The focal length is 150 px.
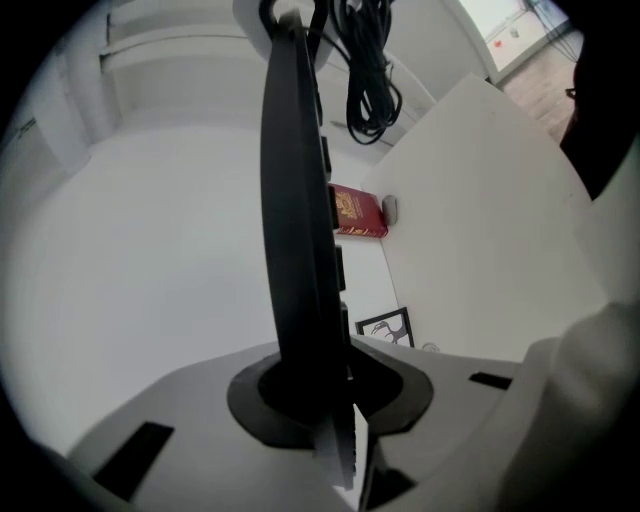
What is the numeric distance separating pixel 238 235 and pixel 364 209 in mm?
412

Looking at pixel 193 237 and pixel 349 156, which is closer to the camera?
pixel 193 237

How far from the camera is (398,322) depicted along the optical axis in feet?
1.46

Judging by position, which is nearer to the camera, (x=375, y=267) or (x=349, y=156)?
(x=375, y=267)

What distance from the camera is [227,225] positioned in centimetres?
33.6

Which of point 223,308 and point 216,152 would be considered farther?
point 216,152

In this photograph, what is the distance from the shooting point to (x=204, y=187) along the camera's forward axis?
333 mm

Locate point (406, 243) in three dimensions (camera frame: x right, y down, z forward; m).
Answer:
(0.281, -0.051, 0.459)

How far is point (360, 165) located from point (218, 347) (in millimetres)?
920

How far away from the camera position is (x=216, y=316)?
10.40 inches

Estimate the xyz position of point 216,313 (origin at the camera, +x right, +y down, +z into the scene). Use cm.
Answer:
(-21.7, 11.3, 26.6)

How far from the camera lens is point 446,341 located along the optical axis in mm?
332

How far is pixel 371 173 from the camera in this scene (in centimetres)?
56.8

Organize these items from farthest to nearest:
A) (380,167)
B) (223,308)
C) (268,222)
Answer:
(380,167), (223,308), (268,222)

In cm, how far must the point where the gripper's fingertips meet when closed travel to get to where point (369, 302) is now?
37.5

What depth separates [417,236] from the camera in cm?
42.2

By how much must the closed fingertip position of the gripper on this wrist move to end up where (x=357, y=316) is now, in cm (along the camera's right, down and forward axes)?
(9.6, 11.3, 30.3)

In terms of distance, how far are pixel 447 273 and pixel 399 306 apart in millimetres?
206

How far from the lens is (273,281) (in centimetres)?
6.1

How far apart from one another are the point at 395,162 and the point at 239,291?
0.63 m

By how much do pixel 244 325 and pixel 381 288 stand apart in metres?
0.42

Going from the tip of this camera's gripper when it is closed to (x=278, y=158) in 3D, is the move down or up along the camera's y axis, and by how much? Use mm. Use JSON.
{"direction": "up", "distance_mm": 98}

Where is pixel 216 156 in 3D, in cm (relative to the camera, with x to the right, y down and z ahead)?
(-33.9, -33.2, 37.6)

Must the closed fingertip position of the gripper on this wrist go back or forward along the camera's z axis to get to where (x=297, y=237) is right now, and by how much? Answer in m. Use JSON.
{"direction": "back", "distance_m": 0.051}

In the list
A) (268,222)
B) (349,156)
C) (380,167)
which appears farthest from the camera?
(349,156)

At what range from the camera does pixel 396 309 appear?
0.49 metres

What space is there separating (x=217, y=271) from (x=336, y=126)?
3.472ft
